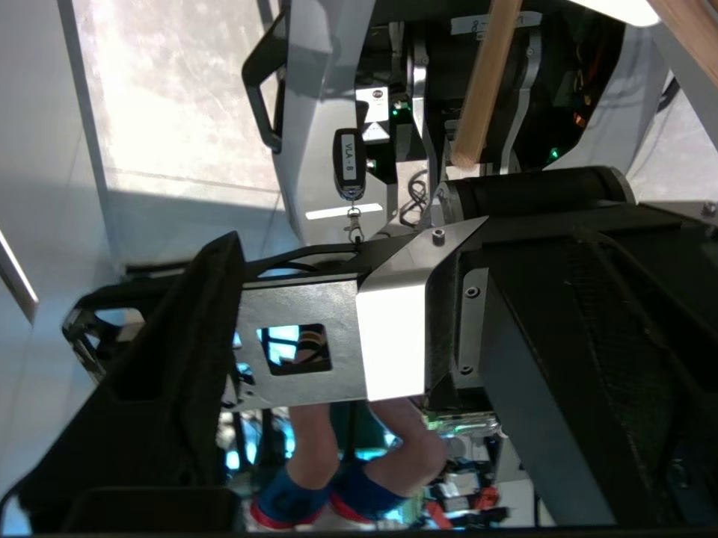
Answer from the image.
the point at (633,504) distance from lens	22.7 centimeters
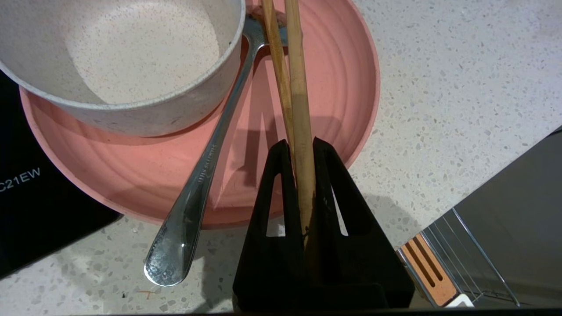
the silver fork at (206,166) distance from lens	16.1 centimeters
